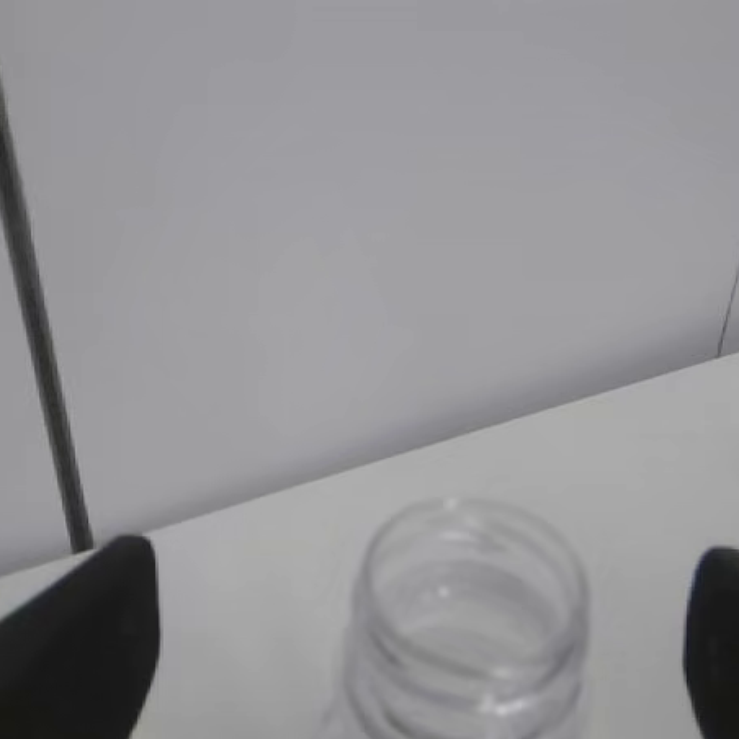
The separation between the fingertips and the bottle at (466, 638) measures 198 mm.
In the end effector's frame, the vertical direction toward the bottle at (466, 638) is down.
